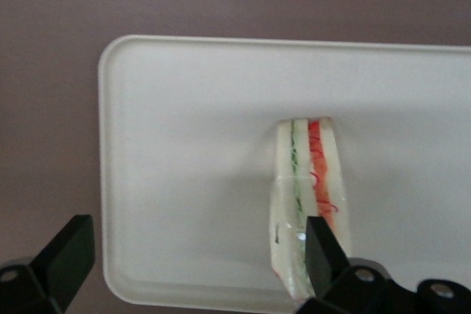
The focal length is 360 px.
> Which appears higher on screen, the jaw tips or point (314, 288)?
the jaw tips
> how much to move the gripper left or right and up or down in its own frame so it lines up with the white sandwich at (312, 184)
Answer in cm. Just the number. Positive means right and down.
7.5, 2.5
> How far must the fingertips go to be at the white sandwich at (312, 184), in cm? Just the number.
13.0
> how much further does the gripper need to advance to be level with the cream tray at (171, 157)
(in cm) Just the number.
18.0
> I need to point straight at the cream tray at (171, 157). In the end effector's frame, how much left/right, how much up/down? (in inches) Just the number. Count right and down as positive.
-1.7, 1.1
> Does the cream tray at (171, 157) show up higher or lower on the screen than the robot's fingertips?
higher
